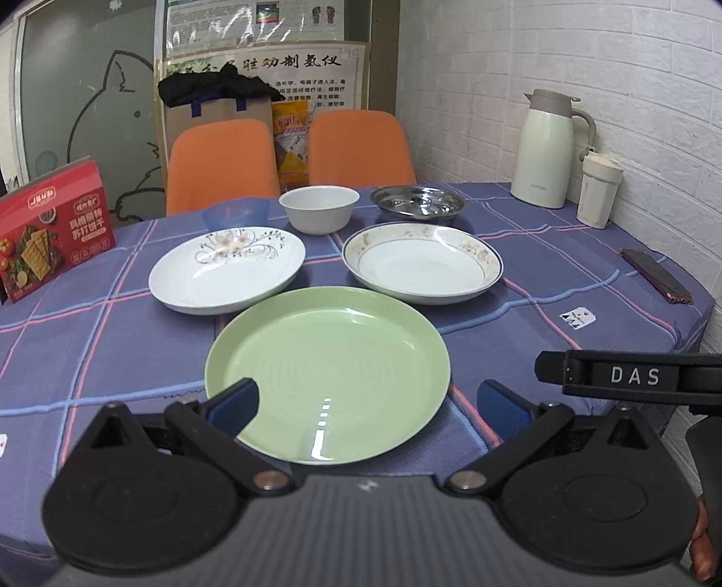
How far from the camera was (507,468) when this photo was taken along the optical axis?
0.208ft

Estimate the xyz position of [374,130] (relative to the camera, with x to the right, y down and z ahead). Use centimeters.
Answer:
(0.6, -58.0, 104.6)

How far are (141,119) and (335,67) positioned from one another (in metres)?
0.901

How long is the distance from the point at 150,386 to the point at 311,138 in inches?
37.70

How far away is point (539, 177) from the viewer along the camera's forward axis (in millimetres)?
609

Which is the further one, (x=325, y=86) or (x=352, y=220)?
(x=325, y=86)

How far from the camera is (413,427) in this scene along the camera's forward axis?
0.199 meters

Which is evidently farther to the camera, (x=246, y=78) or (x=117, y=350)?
(x=246, y=78)

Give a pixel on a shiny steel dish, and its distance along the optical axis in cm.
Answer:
(418,204), 50.9 cm

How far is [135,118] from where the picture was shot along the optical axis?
1.048m

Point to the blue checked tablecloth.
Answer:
[81,343]

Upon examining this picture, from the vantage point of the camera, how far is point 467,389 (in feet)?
0.781

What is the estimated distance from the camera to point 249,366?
25.0 cm

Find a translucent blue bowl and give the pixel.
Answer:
[235, 213]

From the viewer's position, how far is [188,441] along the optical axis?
70 millimetres

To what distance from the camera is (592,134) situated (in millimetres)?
533

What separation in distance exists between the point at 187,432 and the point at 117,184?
1691 millimetres

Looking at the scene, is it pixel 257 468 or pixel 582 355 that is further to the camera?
pixel 582 355

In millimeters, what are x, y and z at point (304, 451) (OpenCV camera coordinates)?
(-42, 94, 191)

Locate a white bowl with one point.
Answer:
[320,209]

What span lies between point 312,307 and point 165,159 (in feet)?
4.443

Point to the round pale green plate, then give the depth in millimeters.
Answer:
(328, 373), 251 millimeters
